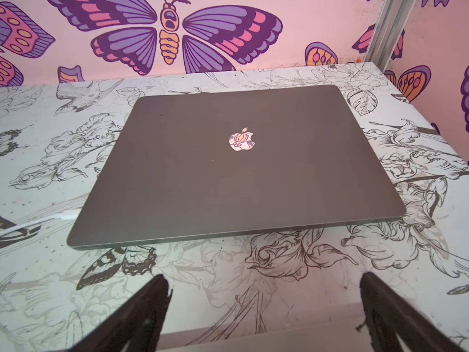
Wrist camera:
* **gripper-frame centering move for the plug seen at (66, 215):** 20 centimeters to the left; 4 centimeters down
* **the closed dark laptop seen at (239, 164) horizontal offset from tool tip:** 3 centimeters to the left
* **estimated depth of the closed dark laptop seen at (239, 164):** 22 centimeters
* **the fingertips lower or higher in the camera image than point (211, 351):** higher
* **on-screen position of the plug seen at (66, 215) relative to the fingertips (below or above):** above
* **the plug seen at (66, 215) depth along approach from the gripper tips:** 9 centimeters
